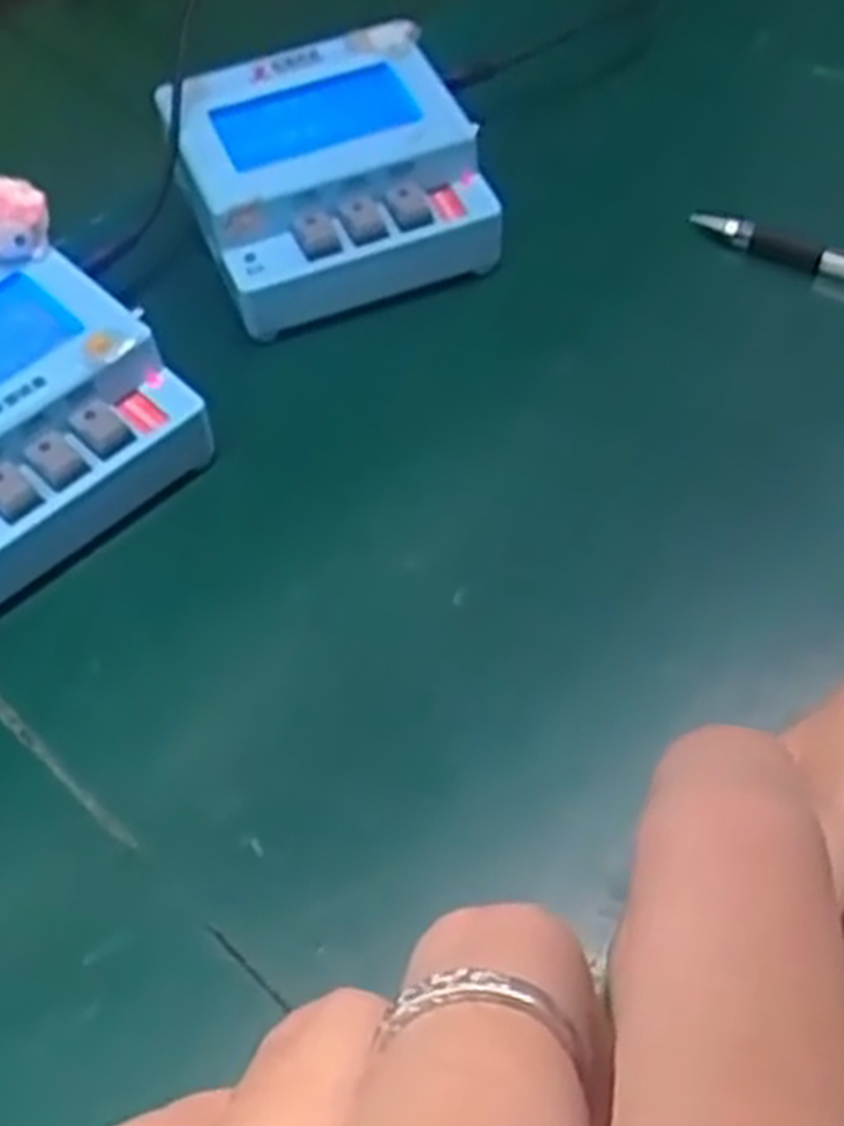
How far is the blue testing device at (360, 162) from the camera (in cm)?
46.8
